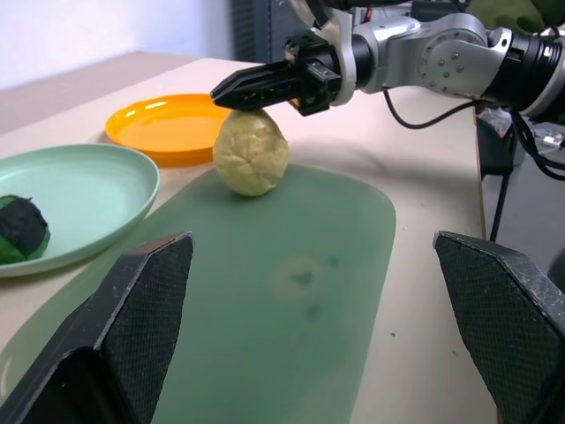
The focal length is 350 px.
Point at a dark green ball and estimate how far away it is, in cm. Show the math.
Pixel: (20, 229)
Edge pixels: (25, 198), (25, 261)
Apparent span = 261 - 198 = 63 px
True span ~ 4.8 cm
Distance = focal length * true span / apparent span = 350 * 4.8 / 63 = 26.7 cm
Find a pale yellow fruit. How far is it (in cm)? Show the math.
Pixel: (252, 151)
Edge pixels: (250, 111), (250, 196)
Apparent span = 196 - 111 = 85 px
True span ~ 7.9 cm
Distance = focal length * true span / apparent span = 350 * 7.9 / 85 = 32.5 cm
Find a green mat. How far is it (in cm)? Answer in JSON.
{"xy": [291, 291], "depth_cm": 24.9}
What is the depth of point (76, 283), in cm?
25.3
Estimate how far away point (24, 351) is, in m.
0.207
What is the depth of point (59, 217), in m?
0.314
